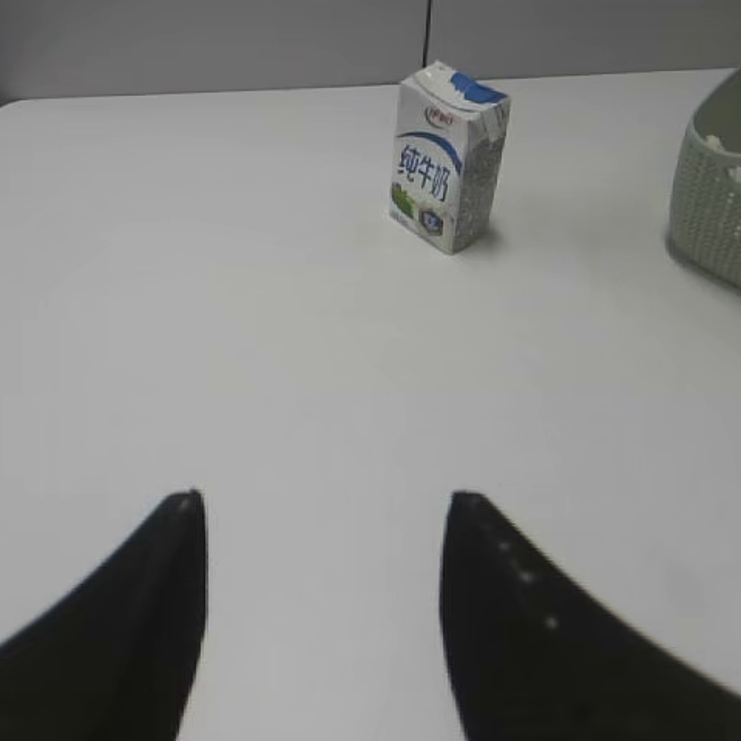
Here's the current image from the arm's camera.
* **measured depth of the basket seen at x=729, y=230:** 0.454 metres
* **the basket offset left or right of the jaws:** 0.244 metres right
